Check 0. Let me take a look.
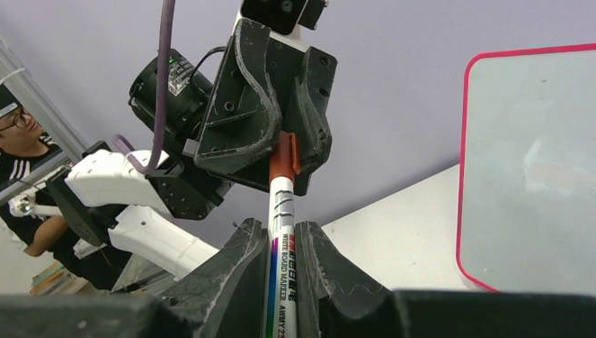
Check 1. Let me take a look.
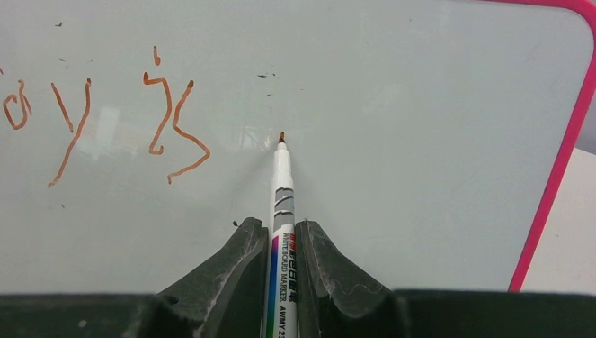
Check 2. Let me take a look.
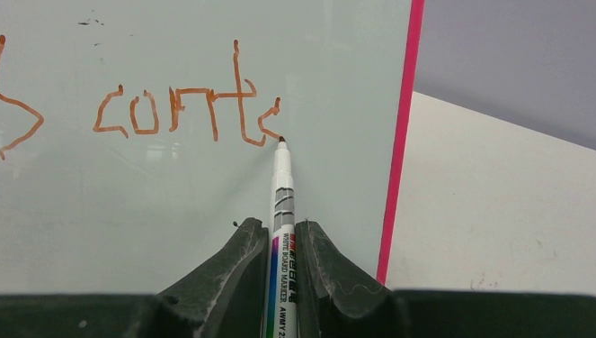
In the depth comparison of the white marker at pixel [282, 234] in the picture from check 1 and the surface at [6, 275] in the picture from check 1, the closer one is the white marker at pixel [282, 234] in the picture from check 1.
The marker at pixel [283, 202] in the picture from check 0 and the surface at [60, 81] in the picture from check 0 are 67.5 cm apart.
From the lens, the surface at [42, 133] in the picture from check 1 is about 21.1 cm away.
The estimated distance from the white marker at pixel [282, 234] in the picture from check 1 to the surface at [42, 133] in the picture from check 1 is 16.5 cm.
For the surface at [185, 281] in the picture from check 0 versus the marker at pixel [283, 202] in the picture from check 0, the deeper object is the marker at pixel [283, 202] in the picture from check 0.
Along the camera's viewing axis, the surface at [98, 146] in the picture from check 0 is 52.5 cm out.
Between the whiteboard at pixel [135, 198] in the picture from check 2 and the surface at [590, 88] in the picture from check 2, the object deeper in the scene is the surface at [590, 88] in the picture from check 2.
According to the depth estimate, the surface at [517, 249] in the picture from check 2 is 39.5 cm from the camera.
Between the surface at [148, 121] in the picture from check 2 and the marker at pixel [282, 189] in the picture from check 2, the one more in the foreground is the marker at pixel [282, 189] in the picture from check 2.
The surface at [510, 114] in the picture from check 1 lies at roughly 19.4 cm from the camera.
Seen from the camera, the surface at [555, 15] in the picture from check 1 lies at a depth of 17.7 cm.
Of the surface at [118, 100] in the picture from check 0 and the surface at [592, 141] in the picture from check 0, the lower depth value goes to the surface at [592, 141] in the picture from check 0.
